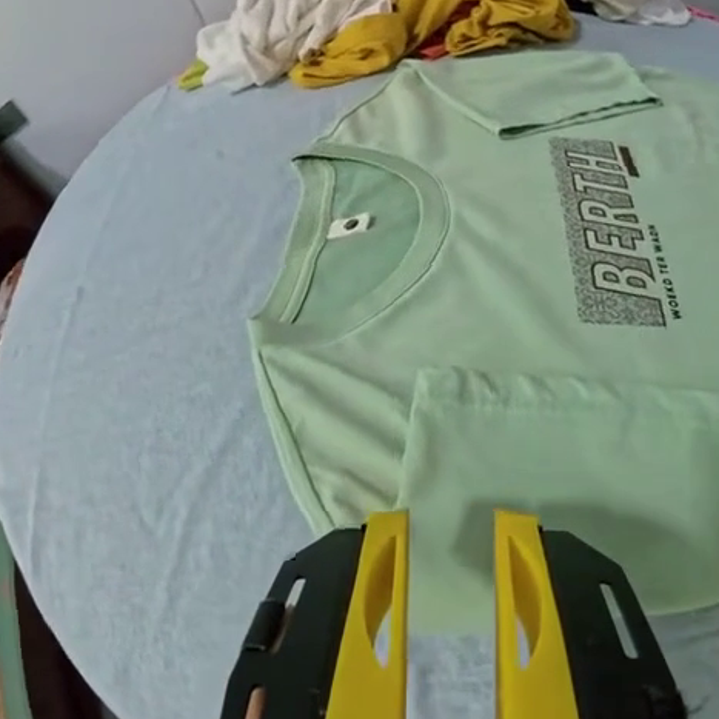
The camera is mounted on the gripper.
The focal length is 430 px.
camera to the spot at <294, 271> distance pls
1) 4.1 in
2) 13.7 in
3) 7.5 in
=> 2
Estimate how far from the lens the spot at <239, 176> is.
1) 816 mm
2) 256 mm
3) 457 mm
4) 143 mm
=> 3
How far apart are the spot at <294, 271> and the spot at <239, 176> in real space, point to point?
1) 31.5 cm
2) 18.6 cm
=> 2
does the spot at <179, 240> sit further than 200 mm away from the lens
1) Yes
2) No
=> 1
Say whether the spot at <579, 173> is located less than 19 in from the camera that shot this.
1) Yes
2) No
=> 1
